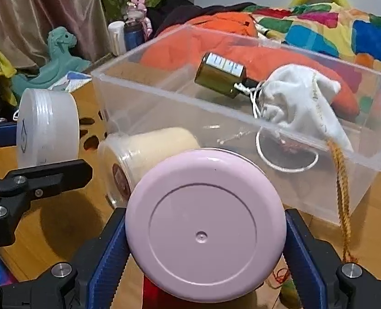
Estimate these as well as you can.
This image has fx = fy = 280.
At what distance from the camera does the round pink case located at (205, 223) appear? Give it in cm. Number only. 9.8
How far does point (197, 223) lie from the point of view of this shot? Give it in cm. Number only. 9.9
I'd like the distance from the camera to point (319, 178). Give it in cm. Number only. 18.2
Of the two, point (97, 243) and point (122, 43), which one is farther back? point (122, 43)
